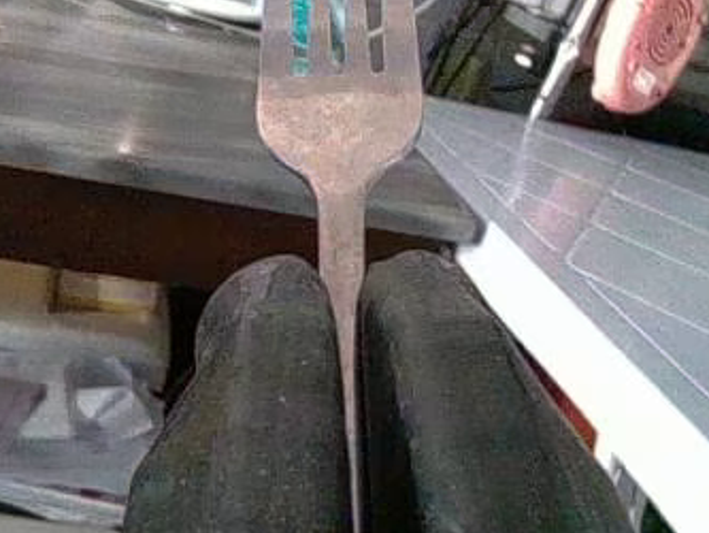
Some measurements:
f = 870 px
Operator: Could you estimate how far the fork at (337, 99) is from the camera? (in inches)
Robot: The camera is 4.8 inches from the fork at (337, 99).
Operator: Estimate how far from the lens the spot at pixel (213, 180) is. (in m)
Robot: The camera is 0.514 meters from the spot at pixel (213, 180).
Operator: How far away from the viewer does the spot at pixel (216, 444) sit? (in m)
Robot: The spot at pixel (216, 444) sits about 0.064 meters away.
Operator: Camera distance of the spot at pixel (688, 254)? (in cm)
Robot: Its depth is about 64.4 centimeters.
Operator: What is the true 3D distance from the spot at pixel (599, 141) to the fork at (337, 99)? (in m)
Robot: Approximately 0.836 meters.
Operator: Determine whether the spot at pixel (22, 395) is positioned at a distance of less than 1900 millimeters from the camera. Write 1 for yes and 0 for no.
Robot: 1
